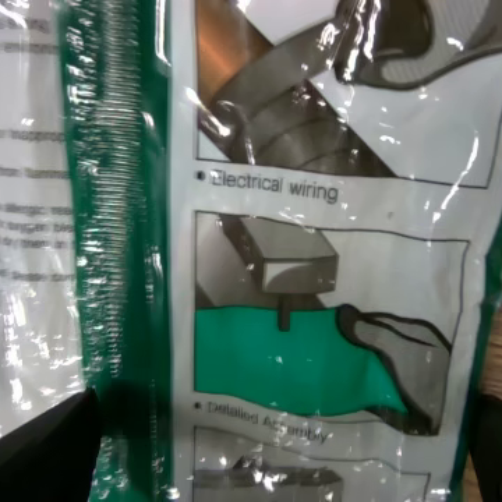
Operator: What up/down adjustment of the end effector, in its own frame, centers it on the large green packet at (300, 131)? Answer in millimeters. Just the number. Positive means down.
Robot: -57
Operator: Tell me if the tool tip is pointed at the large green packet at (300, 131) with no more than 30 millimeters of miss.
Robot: Nope.
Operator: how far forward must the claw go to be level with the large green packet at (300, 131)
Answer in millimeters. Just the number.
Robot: 6
